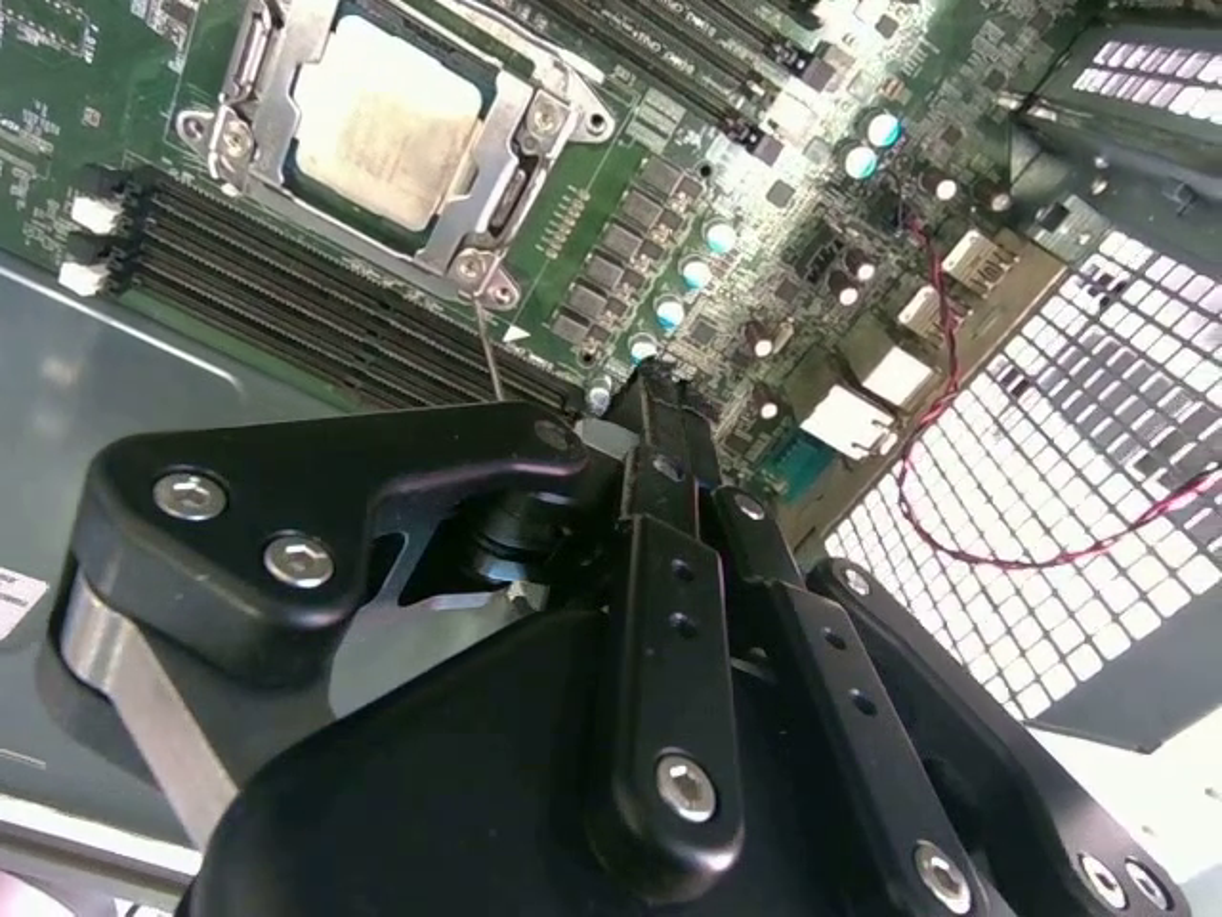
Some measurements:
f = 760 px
**Give your best guess for how wide the cpu near (x=392, y=117) is. In millimeters, please.**
approximately 44 mm

**The closed cover near (x=501, y=191) from the cpu near (x=392, y=117), distance in millimeters?**
approximately 33 mm

